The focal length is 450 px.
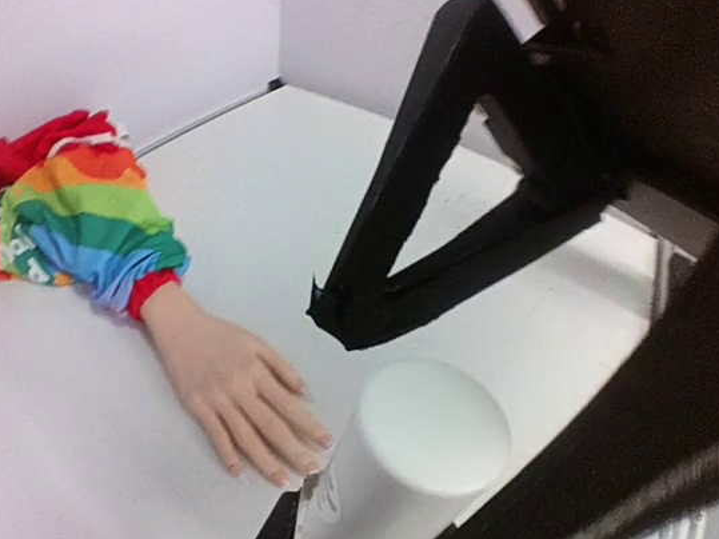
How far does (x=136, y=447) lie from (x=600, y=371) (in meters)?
0.43

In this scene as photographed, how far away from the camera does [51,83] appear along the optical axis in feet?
1.52

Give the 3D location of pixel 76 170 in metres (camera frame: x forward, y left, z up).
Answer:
(0.412, 0.301, 0.107)

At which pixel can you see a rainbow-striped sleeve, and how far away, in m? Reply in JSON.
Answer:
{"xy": [82, 219], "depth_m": 0.384}

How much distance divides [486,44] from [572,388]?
38.5 centimetres

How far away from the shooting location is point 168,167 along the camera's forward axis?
0.59 metres

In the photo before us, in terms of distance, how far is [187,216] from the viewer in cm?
51.7

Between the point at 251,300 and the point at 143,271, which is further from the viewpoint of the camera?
the point at 251,300

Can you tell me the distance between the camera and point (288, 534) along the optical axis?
0.07 meters

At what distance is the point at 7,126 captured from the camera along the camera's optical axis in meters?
0.43

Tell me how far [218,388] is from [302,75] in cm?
68.9

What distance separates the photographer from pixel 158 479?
295 millimetres

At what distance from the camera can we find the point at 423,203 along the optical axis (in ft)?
0.32

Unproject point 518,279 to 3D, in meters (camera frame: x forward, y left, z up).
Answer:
(0.487, -0.177, -0.011)

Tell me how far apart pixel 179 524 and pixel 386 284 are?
282mm

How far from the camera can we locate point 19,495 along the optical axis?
0.26 meters

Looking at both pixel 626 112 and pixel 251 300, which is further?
pixel 251 300

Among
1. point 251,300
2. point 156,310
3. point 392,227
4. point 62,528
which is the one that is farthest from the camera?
point 251,300
